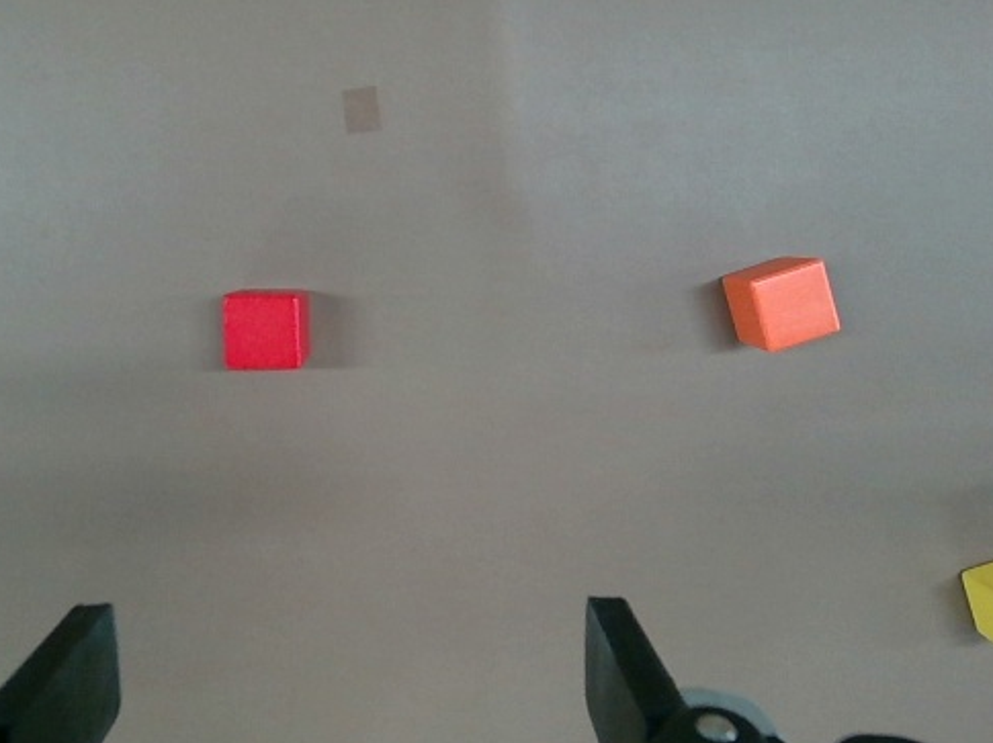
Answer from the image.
The arm must reach the red block at pixel <265, 328>, starting from the orange block at pixel <779, 301>; which direction across the image is that, right or left? Answer in JSON.

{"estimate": "left"}

To push the red block at pixel <265, 328> off the farther of the photo's left and right edges, which side of it do I poke, right or left? Answer in JSON.

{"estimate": "left"}

If the orange block at pixel <779, 301> swapped spots with whatever lies at the centre of the frame, would the centre item head right or left? Answer in JSON.

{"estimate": "right"}

